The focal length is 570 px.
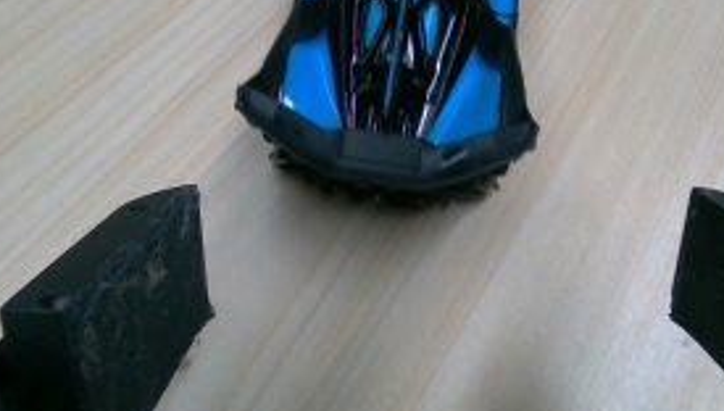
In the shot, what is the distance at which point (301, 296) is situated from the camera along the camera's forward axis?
14.5cm

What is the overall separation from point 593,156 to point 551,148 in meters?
0.01

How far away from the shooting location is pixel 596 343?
0.14 m

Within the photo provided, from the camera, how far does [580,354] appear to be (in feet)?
0.45

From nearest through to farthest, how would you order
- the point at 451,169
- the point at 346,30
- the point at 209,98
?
the point at 451,169 → the point at 346,30 → the point at 209,98

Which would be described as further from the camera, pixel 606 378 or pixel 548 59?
pixel 548 59

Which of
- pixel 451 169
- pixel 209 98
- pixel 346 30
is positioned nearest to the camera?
pixel 451 169

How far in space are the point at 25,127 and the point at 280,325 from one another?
99 millimetres

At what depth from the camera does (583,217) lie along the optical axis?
0.502ft

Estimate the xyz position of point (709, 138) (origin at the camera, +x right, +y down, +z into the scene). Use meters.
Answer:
(0.103, -0.020, 0.164)

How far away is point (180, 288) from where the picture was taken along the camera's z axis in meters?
0.09

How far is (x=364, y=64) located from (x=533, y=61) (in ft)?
0.22

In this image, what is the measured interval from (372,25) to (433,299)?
7.2 cm

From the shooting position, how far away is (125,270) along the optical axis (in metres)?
0.07

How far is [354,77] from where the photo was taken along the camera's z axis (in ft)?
0.46

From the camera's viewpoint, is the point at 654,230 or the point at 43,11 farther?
the point at 43,11

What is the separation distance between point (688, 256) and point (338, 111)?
8.0 cm

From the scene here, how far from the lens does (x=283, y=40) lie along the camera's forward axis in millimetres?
147

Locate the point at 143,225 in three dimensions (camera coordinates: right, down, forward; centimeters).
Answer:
(-3.0, 0.3, 8.0)

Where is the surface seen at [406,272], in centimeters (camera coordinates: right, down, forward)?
(1.2, 1.7, 14.7)

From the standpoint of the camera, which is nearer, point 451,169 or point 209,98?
point 451,169

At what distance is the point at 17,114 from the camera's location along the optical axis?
0.17 m

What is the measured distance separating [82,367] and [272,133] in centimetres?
7.4
